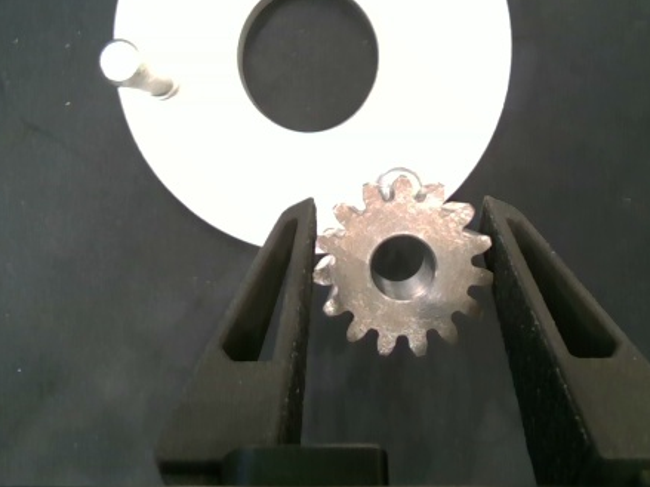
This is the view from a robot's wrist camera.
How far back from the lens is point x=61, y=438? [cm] 21.3 centimetres
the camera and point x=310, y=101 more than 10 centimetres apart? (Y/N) Y
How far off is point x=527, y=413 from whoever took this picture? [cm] 8.7 centimetres
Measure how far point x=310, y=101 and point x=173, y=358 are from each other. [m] 0.117 metres
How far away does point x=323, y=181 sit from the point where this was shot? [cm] 17.5 centimetres
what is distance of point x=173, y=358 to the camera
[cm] 20.1 centimetres
